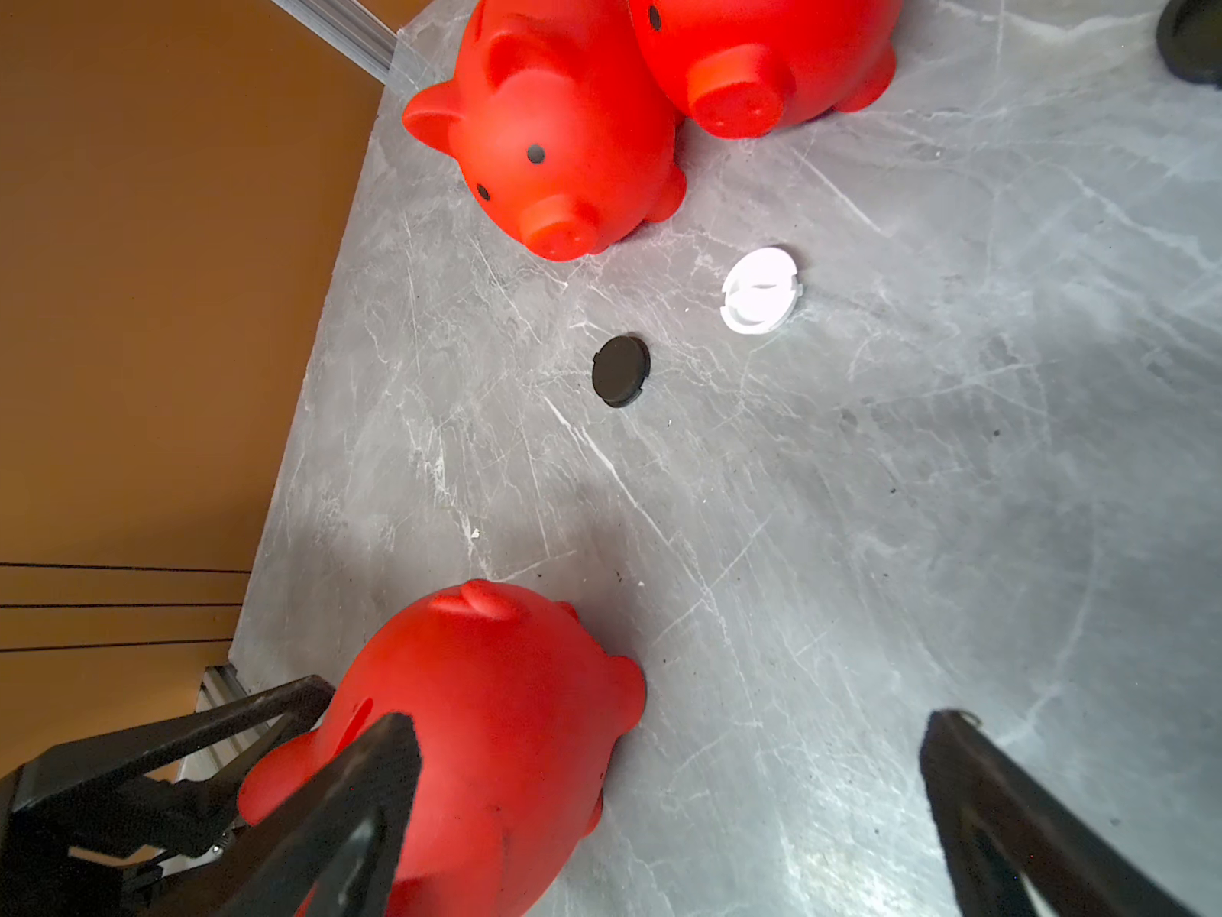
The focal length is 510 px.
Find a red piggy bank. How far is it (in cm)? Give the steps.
Location: (519, 701)
Edge pixels: (350, 667), (576, 844)
Apparent span = sqrt((576 - 350)**2 + (844 - 667)**2) = 287 px
True span ~ 9.6 cm
Depth = focal length * true span / apparent span = 510 * 9.6 / 287 = 17.1 cm
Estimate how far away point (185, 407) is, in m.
0.542
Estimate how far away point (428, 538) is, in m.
0.349
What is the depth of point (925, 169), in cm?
19.2
